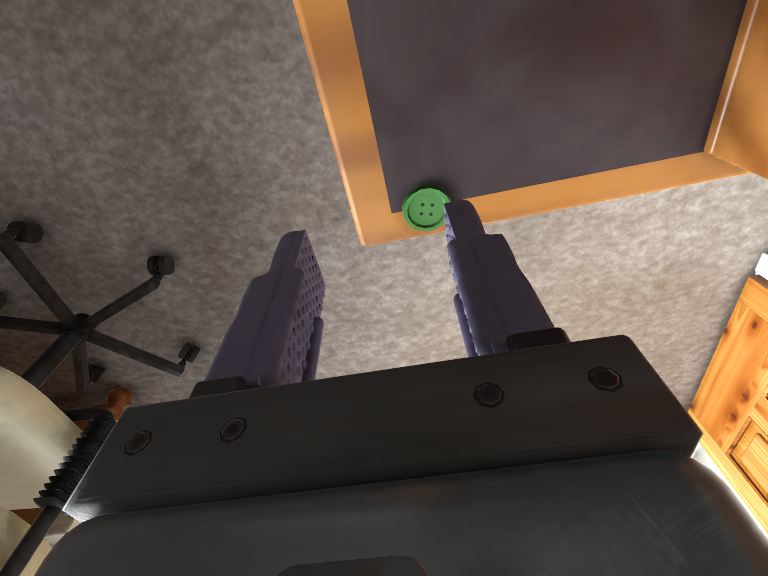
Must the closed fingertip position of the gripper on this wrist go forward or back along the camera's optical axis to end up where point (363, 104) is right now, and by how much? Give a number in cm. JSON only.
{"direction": "forward", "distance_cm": 3.1}

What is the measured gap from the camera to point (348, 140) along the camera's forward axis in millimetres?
194

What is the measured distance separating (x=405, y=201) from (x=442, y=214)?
23 mm

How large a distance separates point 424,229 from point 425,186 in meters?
0.025

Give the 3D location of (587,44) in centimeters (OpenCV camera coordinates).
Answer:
(9.2, -11.0, 17.1)

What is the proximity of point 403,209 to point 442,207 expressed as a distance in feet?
0.072

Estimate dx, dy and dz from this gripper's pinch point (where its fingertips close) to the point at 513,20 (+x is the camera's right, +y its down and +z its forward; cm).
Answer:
(5.8, -10.0, 1.2)

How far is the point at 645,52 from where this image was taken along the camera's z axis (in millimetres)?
173

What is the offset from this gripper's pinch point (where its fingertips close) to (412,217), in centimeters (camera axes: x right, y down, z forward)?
(1.8, -2.4, 6.3)

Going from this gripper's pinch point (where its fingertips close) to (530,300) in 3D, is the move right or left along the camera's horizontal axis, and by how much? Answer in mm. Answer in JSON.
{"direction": "right", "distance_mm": 36}

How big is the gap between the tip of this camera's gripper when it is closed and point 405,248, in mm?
848

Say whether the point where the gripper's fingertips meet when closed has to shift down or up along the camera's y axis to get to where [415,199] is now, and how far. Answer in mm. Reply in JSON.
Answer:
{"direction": "up", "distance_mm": 32}

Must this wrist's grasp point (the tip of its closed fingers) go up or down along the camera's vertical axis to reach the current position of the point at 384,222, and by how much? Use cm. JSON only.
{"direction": "up", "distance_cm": 2.2}

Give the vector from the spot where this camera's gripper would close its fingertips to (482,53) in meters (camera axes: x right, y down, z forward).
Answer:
(0.046, -0.090, 0.019)

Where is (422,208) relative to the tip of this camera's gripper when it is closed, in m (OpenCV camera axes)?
(0.023, -0.028, 0.060)

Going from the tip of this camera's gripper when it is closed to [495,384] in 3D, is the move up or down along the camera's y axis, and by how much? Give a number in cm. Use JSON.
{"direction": "down", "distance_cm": 3.2}

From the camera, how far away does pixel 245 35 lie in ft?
2.338

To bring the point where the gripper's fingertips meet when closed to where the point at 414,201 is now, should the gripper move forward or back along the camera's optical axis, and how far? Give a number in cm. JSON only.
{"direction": "forward", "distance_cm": 5.7}

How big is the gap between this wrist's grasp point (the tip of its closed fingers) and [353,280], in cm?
90.3

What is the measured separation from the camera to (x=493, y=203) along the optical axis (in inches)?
8.51
